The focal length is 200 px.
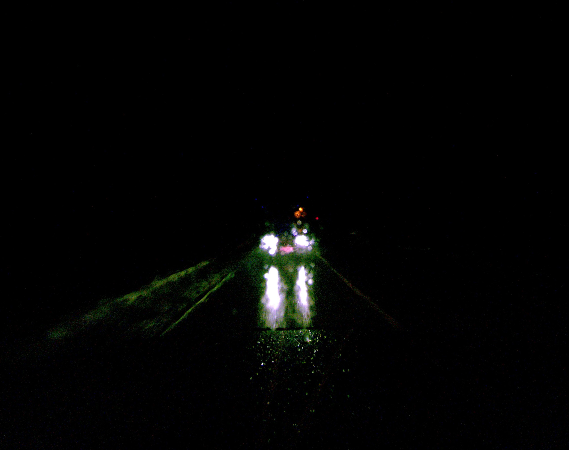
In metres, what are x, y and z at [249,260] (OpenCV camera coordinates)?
(-1.74, 1.58, 9.55)

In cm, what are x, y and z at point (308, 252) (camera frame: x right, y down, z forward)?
(132, 149, 1177)

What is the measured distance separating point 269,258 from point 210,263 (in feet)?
9.21

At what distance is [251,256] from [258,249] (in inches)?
112

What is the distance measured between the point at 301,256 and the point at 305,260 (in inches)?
26.6

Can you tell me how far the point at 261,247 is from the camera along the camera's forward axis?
14.2m

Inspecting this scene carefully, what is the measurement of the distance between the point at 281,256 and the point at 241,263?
1865 millimetres

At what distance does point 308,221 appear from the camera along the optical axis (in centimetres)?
6760

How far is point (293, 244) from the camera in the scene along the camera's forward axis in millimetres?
10100

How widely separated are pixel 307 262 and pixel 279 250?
1.41 meters

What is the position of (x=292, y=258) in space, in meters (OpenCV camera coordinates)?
(0.33, 1.48, 9.33)

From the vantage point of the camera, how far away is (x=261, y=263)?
905 centimetres

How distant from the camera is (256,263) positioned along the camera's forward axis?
29.5ft

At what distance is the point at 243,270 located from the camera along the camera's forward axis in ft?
25.3

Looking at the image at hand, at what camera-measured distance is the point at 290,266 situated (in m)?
8.08

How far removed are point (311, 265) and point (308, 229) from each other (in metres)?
43.4

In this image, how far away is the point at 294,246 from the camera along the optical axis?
10.0 meters

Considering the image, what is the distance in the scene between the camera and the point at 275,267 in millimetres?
8138
